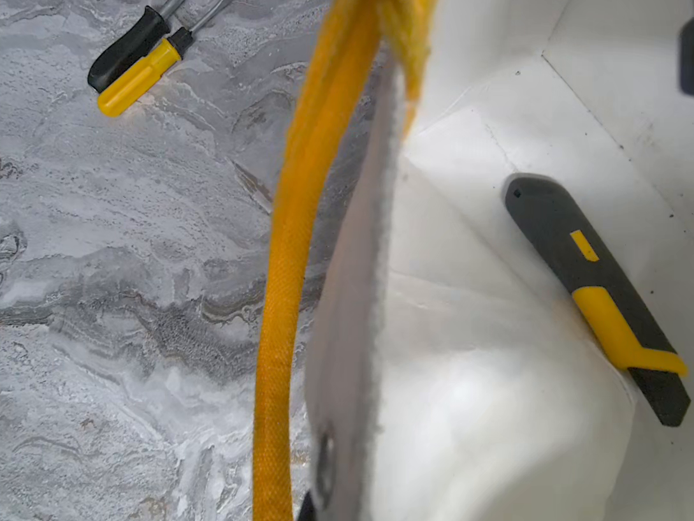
Query: Need depth of the point at (594, 336) from the camera.
Result: 26 centimetres.
Query: Can you tell if the point at (661, 365) is closer to the camera than the point at (25, 404)? Write 1 for yes and 0 for no.
Result: 1
Query: How far back from the lens is the point at (194, 54)?
Result: 35 centimetres.
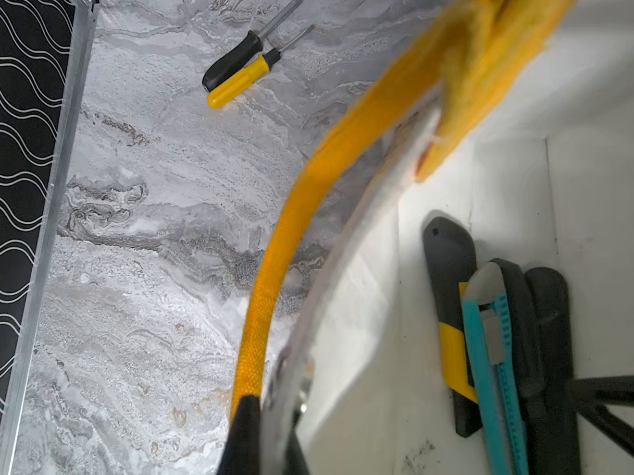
Query: Need depth of the point at (206, 49) from the camera.
Result: 36 centimetres.
Query: Can you tell if the point at (247, 26) is closer to the camera than the point at (192, 262)? Write 1 for yes and 0 for no.
Result: 0
Query: How far back from the lens is the point at (383, 25)?
Result: 35 centimetres.
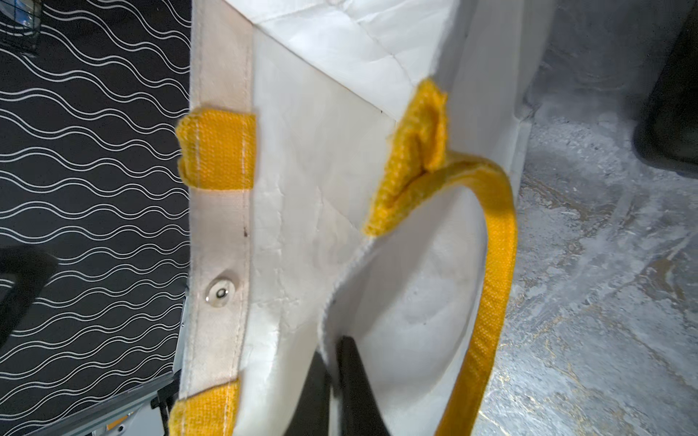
Query: Need depth of the point at (56, 307) from the camera.
Result: 46 centimetres.
Query: Can you tell if the point at (348, 19) is closer to the camera than the point at (108, 323)? Write 1 for yes and 0 for no.
Result: 1
Query: How far back from the lens is the point at (550, 193)?
Result: 23 centimetres.
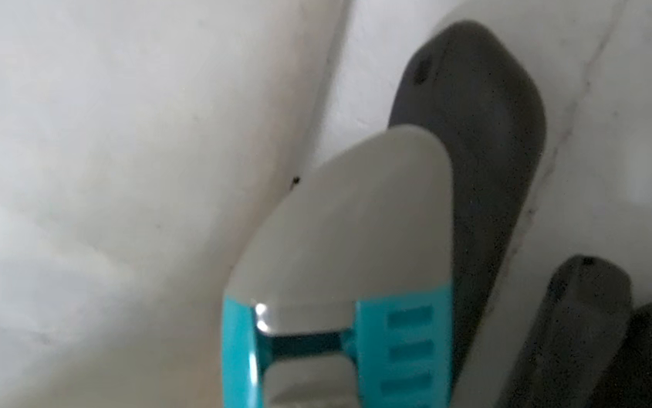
Query: Need depth of the point at (610, 128) from the camera.
Result: 11 centimetres.
Query: Can you tell if the point at (437, 73) is closer to the camera than the point at (480, 332)? Write 1 for yes and 0 for no.
Result: 1
Query: How far back from the lens is the point at (432, 389)?
Result: 8 centimetres.
